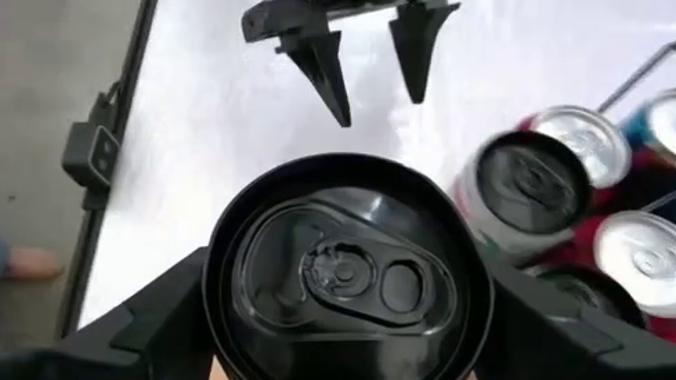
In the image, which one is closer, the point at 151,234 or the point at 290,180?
the point at 290,180

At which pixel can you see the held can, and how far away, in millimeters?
(339, 282), 92 millimeters

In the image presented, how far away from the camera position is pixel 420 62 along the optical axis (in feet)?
1.238

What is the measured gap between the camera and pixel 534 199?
8.71 inches

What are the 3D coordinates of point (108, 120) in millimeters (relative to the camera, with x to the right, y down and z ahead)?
(-222, -67, 422)

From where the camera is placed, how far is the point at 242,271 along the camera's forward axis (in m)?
0.093

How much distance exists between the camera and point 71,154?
0.367 meters

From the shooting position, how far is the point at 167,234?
40.0 centimetres

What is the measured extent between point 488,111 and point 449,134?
2.07 inches

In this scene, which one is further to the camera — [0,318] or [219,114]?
[0,318]

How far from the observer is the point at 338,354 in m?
0.087

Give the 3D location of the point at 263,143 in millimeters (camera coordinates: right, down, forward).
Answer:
(-75, -47, 448)

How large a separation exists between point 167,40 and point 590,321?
0.512 meters

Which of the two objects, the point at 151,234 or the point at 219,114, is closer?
the point at 151,234

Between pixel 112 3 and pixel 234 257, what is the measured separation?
1.862 metres

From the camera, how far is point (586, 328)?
0.078m

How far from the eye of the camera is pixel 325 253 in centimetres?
9.4

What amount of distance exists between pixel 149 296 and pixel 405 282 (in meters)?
0.050
